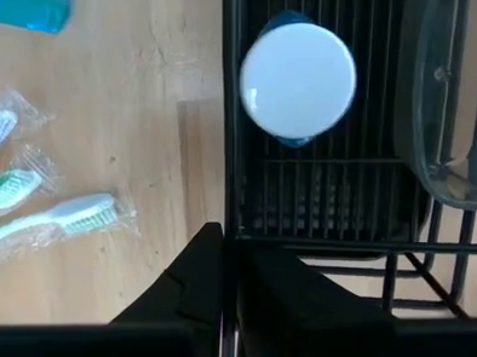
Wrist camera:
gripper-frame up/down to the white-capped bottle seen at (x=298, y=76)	1.8in up.
